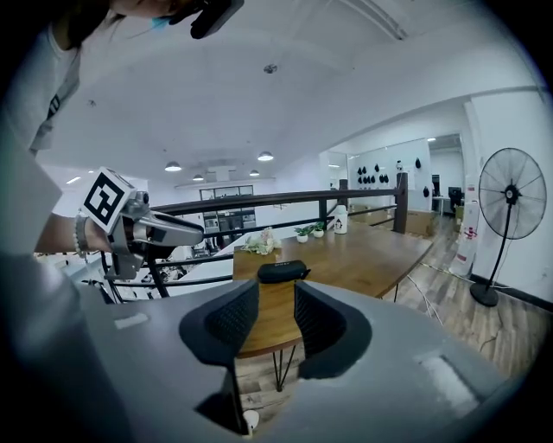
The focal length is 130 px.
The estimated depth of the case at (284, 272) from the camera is 38.7cm.
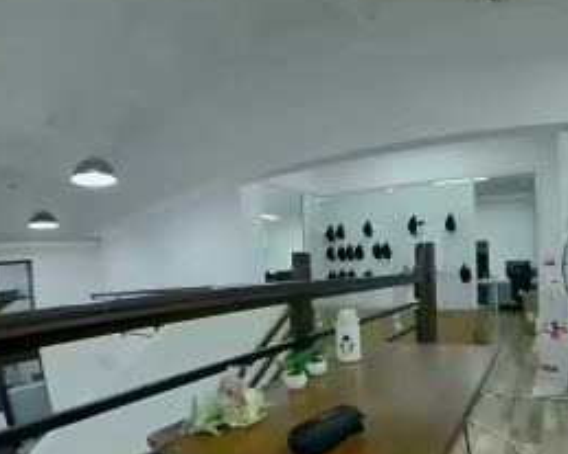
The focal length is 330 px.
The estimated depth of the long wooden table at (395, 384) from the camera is 78.4cm.
